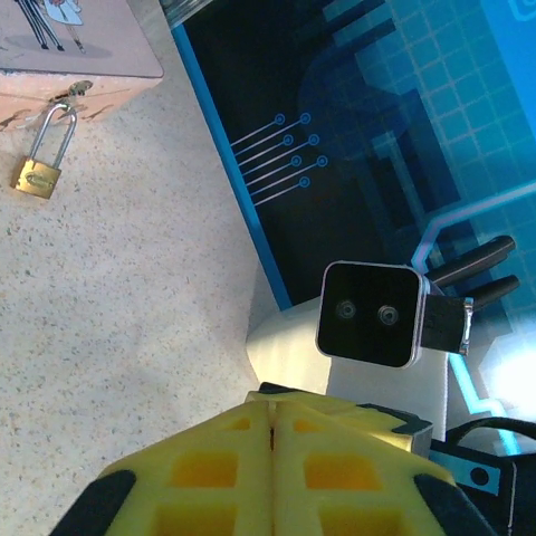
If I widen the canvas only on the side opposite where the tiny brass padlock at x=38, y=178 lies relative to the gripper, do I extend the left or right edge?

right

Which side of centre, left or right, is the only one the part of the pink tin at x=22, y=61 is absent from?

right

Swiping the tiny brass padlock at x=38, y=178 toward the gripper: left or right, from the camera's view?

right

